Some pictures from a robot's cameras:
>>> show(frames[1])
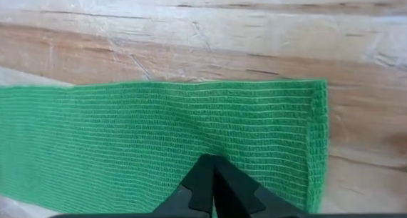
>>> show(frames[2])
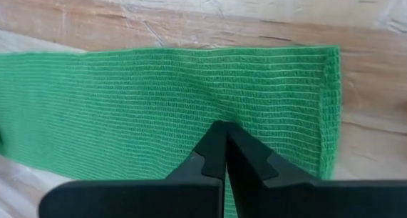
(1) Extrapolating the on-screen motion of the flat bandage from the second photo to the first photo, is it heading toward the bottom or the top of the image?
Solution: the bottom
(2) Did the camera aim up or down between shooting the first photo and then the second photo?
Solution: down
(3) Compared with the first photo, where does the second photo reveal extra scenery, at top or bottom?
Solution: bottom
